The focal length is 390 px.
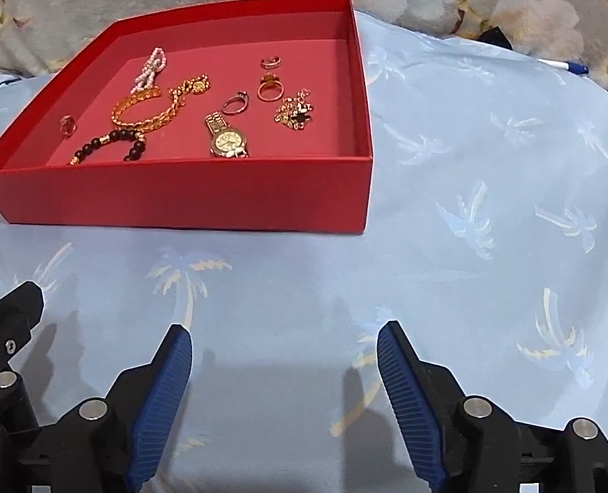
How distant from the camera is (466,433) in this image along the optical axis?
0.071 metres

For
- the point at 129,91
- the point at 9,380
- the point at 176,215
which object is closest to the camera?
the point at 9,380

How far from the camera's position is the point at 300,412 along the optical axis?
5.39 inches

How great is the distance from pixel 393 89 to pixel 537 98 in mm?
130

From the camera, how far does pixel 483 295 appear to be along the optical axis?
0.569 ft

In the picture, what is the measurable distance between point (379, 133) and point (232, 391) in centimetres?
19.6

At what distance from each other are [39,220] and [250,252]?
0.468 ft

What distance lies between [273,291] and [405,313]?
60 mm

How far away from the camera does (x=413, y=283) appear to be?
7.06 inches

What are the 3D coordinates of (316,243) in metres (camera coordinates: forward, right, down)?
(0.196, 0.006, -0.002)

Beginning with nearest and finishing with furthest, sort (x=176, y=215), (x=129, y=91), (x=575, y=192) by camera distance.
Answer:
(x=176, y=215)
(x=575, y=192)
(x=129, y=91)

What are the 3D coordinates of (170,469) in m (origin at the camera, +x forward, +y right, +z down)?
(0.119, -0.047, 0.081)

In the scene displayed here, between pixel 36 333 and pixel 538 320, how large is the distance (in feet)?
0.801

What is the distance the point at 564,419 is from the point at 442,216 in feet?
0.414

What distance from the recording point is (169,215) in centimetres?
19.4

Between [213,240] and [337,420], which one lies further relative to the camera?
[213,240]

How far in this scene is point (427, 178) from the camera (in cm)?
22.8

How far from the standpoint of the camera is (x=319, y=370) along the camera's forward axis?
150 mm

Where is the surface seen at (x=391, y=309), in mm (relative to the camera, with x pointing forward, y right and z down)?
(170, 39, 28)

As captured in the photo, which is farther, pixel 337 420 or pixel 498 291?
pixel 498 291

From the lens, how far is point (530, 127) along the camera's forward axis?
0.254 metres

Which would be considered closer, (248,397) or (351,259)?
(248,397)

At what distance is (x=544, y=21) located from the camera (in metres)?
0.325
